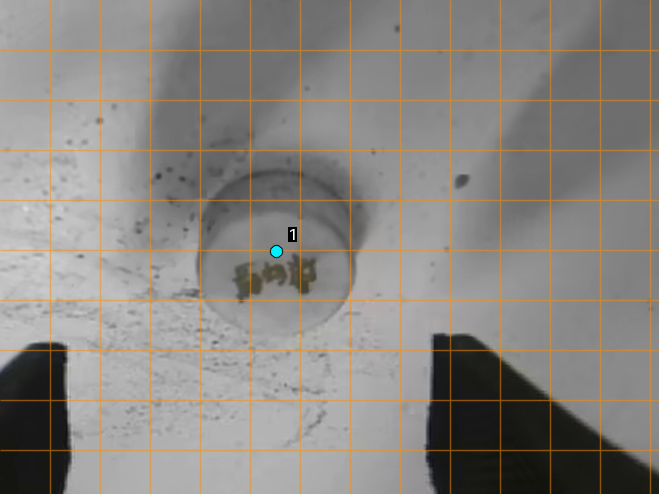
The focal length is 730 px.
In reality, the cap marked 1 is 0.027 m wide.
